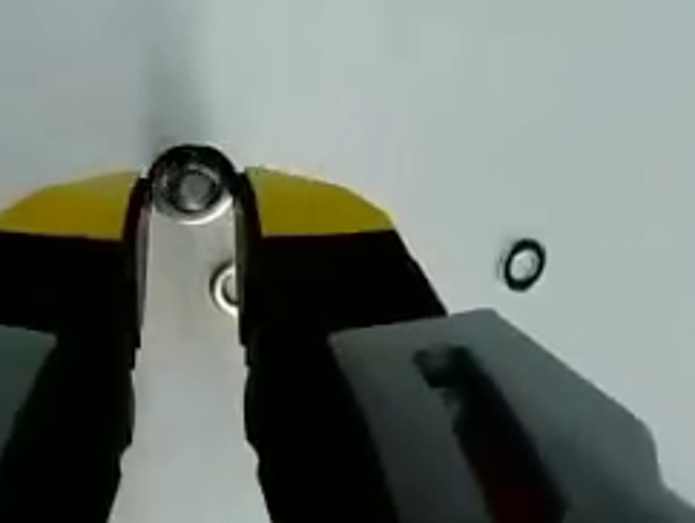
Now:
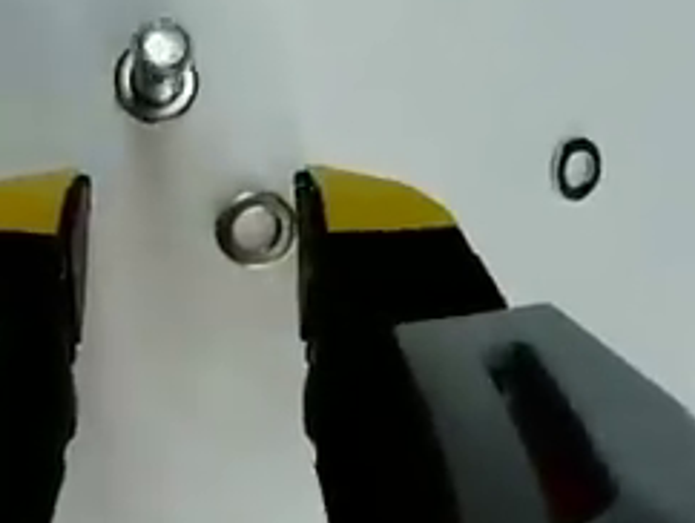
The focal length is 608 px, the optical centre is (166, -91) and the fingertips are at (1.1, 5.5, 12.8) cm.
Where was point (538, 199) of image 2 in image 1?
[483, 283]
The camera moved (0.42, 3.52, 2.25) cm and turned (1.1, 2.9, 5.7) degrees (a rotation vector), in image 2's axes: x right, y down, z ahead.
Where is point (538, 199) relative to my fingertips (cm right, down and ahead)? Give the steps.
Match in image 1: (483, 283)
Lens distortion: too large to triangulate
Depth by eye ≈ 13.5 cm
Right of the camera ≈ 10.6 cm
Down from the camera ≈ 8.3 cm
Offset = (right, down, depth) − fingertips = (10.6, 8.3, 13.5) − (1.1, 5.5, 12.8) = (9.5, 2.8, 0.7) cm
Between the fingers? no
